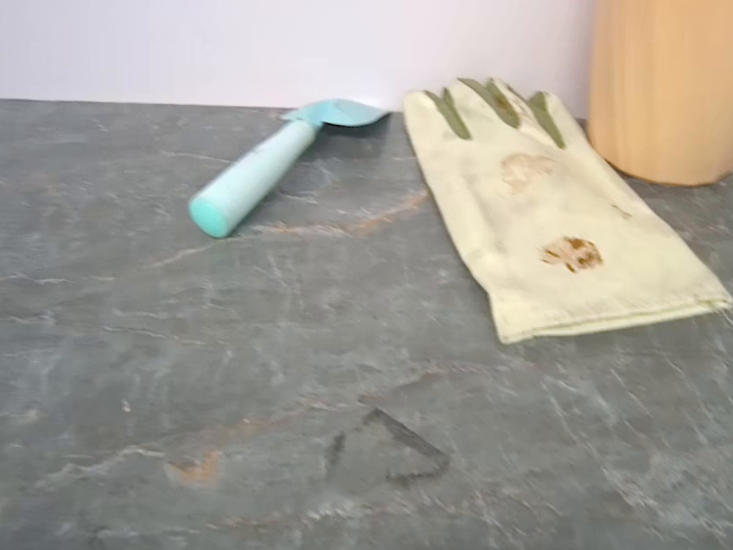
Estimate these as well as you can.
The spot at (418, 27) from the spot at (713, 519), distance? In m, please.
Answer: 0.343 m
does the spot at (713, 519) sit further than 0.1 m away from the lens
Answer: yes
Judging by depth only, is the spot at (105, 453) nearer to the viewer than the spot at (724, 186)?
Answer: yes
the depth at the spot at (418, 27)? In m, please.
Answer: 0.396 m
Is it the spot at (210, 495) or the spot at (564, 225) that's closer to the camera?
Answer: the spot at (210, 495)
